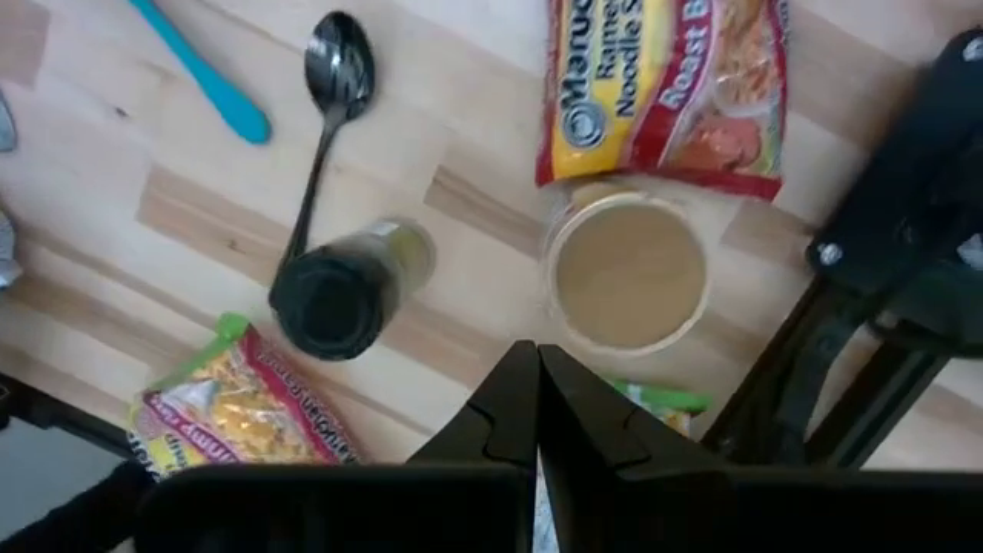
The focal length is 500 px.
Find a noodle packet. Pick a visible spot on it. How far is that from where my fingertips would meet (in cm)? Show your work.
Where the fingertips would meet: at (540, 365), depth ≈ 10.9 cm
Noodle packet: at (667, 86), depth ≈ 21.8 cm
Forward = object depth - fingertip depth = 21.8 - 10.9 = 10.9 cm
Right of the fingertips ≈ 6.7 cm
Down from the fingertips ≈ -10.4 cm
Straight-line distance = √(forward² + right² + down²) = √(10.9² + 6.7² + (-10.4)²) = 16.5 cm
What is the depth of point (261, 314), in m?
0.31
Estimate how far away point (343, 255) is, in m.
0.19
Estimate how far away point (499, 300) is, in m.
0.29
